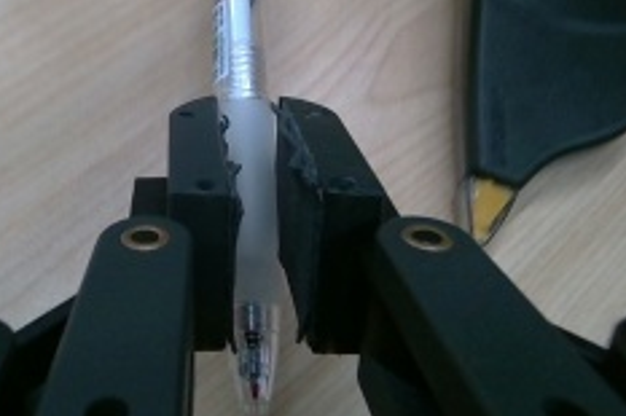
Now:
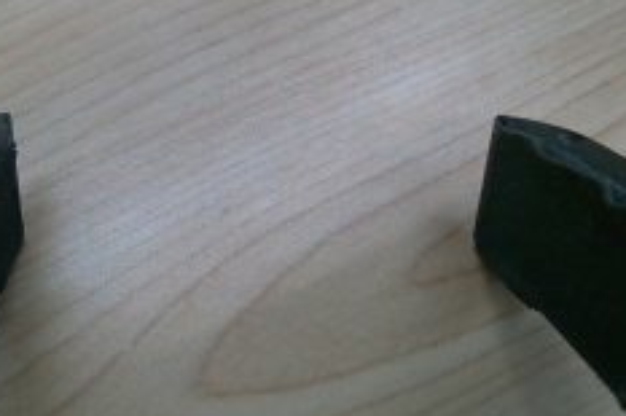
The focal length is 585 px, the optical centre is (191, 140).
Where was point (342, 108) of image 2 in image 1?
out of view
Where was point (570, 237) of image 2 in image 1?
on the gripper
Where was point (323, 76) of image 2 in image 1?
out of view
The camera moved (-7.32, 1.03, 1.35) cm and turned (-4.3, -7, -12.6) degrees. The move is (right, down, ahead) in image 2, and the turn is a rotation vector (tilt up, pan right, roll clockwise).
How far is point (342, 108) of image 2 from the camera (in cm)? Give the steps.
In image 1: out of view, so can't triangulate
Estimated depth ≈ 11.2 cm
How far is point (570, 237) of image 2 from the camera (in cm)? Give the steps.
In image 1: it moves with the camera, so can't triangulate
Estimated depth ≈ 7.2 cm
